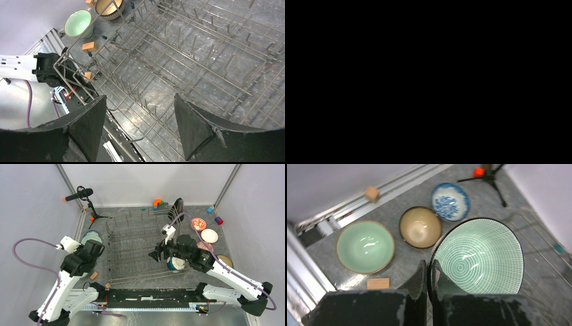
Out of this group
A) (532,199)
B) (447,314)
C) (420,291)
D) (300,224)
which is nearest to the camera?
(447,314)

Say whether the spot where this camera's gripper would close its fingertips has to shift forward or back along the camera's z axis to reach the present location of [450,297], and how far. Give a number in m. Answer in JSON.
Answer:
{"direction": "back", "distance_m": 0.115}

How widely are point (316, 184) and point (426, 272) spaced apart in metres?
0.360

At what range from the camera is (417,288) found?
0.262 ft

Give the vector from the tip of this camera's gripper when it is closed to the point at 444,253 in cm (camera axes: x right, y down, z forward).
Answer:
(1.6, -0.9, 0.8)

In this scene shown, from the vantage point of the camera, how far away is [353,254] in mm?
334

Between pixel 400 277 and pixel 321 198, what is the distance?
282mm

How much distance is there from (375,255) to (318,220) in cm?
18.1

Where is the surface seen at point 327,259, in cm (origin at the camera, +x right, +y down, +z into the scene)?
(-24.9, 3.3, 34.4)

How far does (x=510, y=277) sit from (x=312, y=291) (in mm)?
397

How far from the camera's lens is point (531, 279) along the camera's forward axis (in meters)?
0.512

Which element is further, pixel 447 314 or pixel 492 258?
pixel 492 258

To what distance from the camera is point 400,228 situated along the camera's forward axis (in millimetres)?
354

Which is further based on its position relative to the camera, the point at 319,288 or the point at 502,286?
the point at 319,288

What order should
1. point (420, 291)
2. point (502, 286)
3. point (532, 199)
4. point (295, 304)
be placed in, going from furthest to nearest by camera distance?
point (532, 199) > point (295, 304) > point (502, 286) > point (420, 291)

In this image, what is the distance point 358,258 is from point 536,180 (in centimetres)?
66.8

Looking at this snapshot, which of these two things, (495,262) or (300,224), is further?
(300,224)

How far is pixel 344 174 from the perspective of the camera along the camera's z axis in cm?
34.1

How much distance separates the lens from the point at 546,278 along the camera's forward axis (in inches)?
21.01

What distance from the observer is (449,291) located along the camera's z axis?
0.074 metres

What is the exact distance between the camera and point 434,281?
9.1 cm

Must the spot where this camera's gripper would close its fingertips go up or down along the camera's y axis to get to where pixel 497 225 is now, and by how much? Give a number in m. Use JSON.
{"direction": "up", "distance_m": 0.039}

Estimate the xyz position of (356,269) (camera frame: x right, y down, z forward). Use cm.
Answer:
(-16.2, 5.2, 31.0)

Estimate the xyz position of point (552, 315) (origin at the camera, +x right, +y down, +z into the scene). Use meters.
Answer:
(0.426, 0.246, 0.507)

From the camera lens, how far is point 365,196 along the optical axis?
1.312 feet

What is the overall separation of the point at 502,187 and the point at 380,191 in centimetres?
45.4

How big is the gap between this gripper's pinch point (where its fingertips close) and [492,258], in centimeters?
7.7
